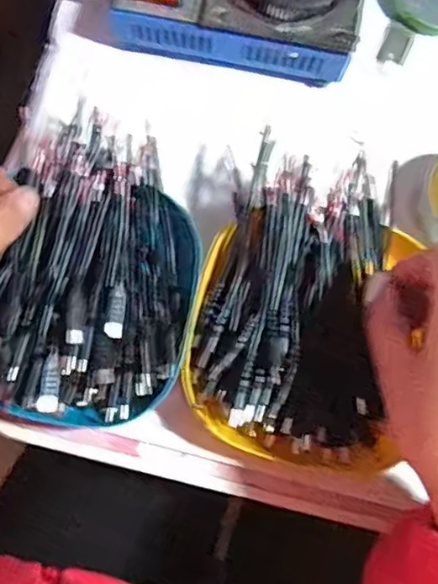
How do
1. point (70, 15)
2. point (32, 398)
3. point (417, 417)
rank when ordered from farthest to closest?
point (70, 15) > point (32, 398) > point (417, 417)

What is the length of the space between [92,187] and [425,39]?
0.252 metres

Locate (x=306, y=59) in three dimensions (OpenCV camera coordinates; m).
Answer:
(0.054, -0.144, 0.385)

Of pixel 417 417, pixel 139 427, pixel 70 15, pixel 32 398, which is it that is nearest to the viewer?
pixel 417 417

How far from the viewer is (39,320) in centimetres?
33.0

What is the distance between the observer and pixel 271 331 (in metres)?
0.329

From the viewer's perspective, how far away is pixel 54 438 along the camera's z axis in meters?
0.355

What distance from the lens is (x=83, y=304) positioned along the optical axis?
337 mm

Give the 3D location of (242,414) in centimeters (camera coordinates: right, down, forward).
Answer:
(1.2, 6.2, 32.3)

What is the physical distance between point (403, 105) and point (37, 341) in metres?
0.279

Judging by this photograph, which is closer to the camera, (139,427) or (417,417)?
(417,417)

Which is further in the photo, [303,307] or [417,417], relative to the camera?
[303,307]

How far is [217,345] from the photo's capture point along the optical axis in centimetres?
33.5

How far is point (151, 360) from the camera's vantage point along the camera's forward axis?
342 mm

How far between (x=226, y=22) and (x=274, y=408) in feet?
0.747

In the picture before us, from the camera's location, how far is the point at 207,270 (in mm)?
351

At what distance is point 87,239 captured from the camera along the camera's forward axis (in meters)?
0.345

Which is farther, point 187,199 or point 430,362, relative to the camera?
point 187,199

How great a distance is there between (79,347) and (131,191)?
94 mm

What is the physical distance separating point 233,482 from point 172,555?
0.328ft

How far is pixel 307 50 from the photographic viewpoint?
381mm

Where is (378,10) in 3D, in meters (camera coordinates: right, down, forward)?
(0.109, -0.192, 0.424)

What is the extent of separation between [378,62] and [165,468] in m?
0.295
